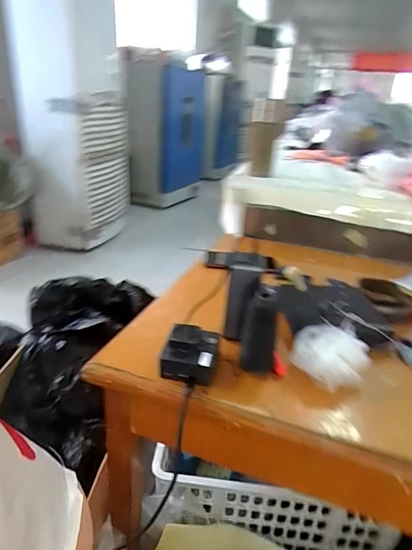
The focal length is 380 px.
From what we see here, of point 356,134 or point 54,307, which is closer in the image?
point 54,307

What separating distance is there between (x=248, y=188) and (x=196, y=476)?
68.1 centimetres

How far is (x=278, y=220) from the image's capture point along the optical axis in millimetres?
1012

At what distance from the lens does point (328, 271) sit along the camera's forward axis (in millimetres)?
902

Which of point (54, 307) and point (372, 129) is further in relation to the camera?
point (372, 129)

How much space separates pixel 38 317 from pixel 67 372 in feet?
0.604

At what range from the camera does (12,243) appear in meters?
2.042

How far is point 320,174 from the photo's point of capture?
1368 millimetres

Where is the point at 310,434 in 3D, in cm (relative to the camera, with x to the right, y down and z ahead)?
(11.9, 18.2, 43.4)

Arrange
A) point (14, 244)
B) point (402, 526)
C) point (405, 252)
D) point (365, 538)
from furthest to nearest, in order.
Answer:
point (14, 244) > point (405, 252) > point (365, 538) > point (402, 526)

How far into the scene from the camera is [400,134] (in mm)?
1469

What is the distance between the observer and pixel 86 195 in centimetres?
213.5

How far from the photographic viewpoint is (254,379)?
510 millimetres

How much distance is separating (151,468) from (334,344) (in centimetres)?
43.5

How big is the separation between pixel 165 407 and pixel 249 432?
111 millimetres

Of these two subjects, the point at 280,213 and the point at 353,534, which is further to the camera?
the point at 280,213

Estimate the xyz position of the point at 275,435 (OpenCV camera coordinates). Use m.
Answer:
(0.081, 0.187, 0.443)

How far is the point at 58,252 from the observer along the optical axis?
221.2 centimetres

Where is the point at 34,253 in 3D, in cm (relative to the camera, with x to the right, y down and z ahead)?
(-98.0, -12.5, 217.6)

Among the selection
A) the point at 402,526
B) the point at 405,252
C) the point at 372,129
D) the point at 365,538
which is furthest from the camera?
the point at 372,129

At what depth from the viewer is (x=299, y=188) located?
0.994m

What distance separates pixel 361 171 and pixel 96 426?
110.2 centimetres

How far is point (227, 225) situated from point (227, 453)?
688mm
